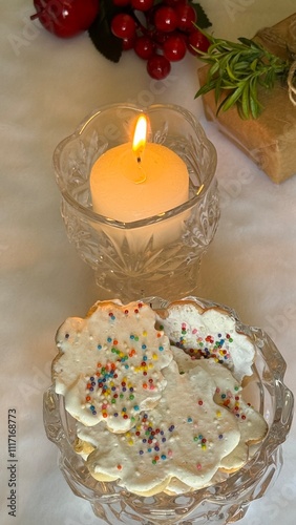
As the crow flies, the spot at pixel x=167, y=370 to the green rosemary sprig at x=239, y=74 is 18.3 cm.
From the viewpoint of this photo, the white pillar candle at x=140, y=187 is 59.7 cm away.
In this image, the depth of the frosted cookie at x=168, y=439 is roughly 54.4 cm.
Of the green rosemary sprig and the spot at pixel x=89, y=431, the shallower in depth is the spot at pixel x=89, y=431.
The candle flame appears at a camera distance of 59.7 cm.
